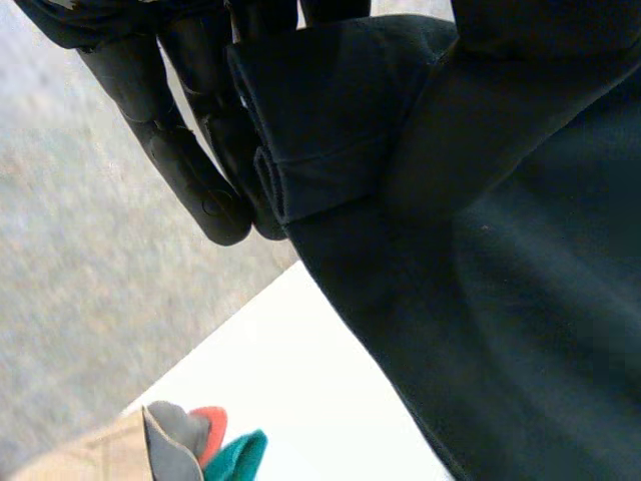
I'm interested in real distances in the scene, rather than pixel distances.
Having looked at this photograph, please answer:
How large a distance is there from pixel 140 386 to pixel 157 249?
0.249m

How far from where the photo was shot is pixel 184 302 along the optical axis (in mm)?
727

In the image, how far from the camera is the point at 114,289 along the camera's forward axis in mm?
669

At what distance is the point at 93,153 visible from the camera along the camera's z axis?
0.636 m

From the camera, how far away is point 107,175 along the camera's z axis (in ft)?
2.131

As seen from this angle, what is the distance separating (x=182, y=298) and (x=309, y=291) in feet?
0.792

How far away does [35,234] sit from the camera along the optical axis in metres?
0.606

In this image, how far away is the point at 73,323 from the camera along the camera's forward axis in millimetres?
642

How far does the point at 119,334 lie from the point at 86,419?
153 mm

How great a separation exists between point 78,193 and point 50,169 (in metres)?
0.051

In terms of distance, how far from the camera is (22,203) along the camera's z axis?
23.42 inches

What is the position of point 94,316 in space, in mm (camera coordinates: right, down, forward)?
(-382, 122, 657)

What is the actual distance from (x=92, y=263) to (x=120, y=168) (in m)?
0.164

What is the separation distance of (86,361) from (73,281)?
0.139 m

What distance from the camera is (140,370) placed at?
0.701m

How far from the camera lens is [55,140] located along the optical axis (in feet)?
2.000

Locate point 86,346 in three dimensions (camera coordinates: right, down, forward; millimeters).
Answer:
(-395, 172, 656)

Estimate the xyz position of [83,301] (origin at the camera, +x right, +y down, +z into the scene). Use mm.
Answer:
(-394, 95, 647)
